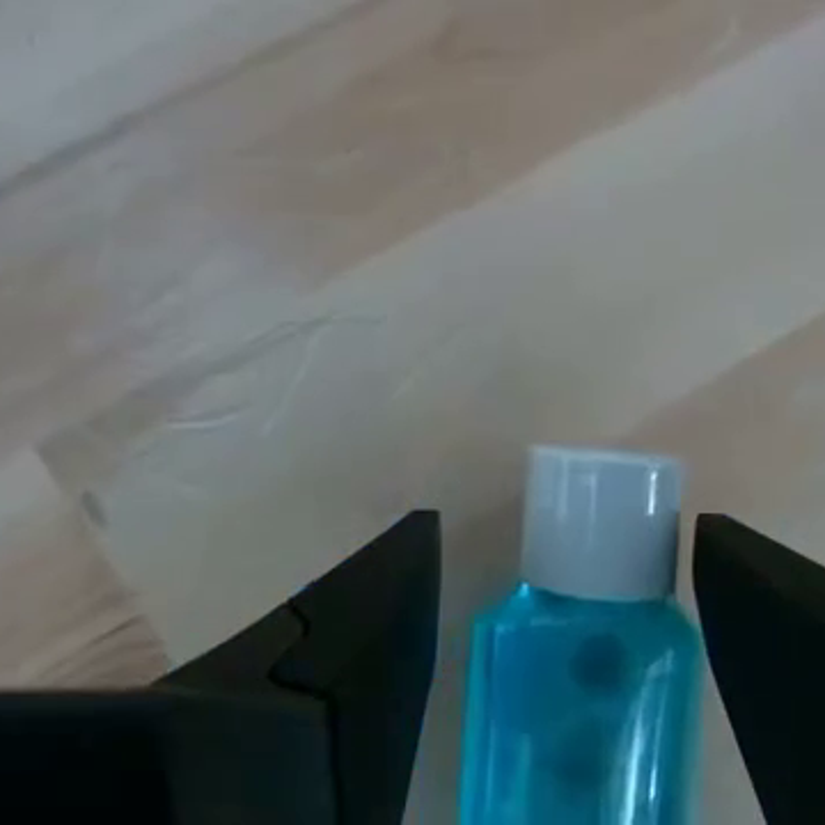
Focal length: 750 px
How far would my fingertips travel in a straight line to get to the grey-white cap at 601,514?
0.012 metres

